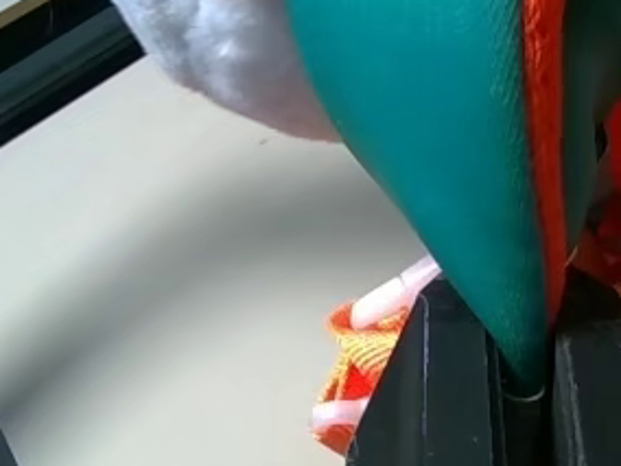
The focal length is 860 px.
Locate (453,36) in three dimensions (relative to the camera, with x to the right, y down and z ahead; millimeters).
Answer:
(14, -19, 81)

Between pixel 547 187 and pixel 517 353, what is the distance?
0.022 meters

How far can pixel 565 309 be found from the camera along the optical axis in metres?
0.100

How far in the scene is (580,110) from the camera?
0.091 meters

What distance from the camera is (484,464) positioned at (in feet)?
0.268

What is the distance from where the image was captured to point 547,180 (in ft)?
0.287

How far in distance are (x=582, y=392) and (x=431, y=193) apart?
0.088ft

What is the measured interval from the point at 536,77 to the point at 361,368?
0.074m

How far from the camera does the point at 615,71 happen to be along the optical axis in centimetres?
9.4

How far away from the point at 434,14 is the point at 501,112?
0.011 meters

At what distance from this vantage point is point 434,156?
90mm

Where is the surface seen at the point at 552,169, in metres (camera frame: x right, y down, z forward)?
(0.025, -0.007, 0.087)

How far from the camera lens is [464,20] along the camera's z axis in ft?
0.262

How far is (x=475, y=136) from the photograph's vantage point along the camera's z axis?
0.085 m

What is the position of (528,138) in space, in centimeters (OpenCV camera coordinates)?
(2.1, -0.9, 8.3)

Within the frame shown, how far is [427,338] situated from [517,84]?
0.033 m

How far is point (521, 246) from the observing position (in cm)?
9.2
